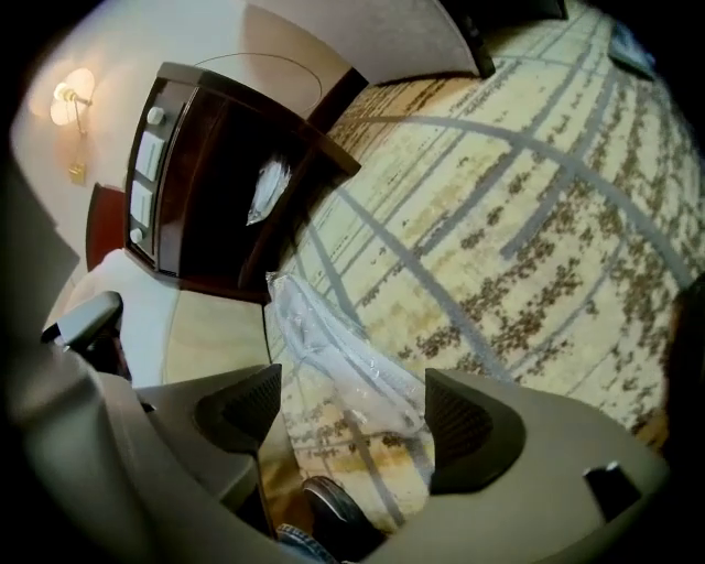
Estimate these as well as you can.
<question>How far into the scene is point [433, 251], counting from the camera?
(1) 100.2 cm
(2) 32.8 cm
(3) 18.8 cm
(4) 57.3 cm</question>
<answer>3</answer>
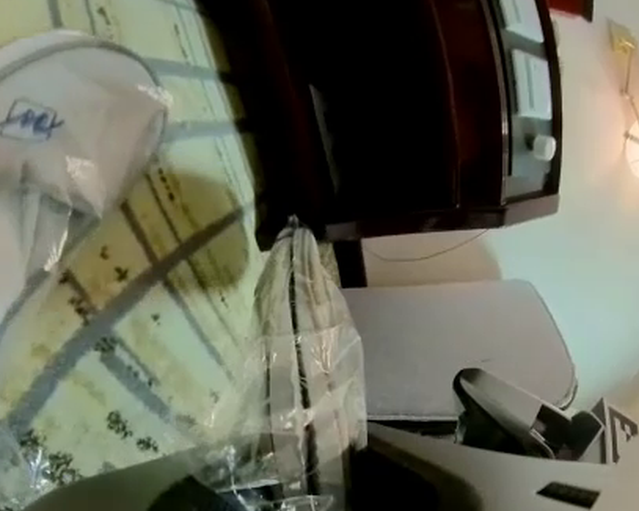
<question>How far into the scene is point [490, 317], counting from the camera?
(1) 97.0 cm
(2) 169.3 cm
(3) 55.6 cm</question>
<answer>3</answer>
